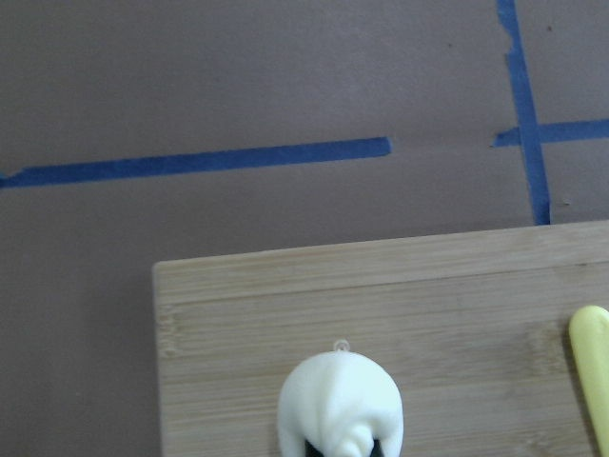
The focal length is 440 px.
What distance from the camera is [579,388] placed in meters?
0.190

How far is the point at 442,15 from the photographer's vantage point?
23.5 centimetres

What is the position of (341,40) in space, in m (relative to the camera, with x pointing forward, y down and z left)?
(0.232, -0.098, -0.019)

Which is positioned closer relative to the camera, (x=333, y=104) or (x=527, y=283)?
(x=527, y=283)

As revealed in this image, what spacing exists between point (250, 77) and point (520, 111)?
14.1 cm

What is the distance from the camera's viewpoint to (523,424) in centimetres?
18.8

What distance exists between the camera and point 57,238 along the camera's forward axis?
0.214 m

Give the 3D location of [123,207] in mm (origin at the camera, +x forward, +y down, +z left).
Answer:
(217, -10, 90)

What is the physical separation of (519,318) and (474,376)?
0.107ft

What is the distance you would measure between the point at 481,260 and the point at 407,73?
0.103 metres

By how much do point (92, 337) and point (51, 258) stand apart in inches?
1.71

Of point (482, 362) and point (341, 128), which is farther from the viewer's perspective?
point (341, 128)

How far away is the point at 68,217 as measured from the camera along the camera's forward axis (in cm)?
21.6

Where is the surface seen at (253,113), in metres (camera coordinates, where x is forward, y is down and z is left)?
(0.226, -0.058, 0.027)

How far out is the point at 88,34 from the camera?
23.1 centimetres

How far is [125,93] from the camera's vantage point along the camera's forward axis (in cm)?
22.6

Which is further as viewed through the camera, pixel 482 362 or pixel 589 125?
pixel 589 125

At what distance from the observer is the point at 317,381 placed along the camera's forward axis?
160mm

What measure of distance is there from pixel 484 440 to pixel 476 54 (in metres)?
0.188

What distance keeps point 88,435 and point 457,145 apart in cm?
22.5

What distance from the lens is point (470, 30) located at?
0.234 meters
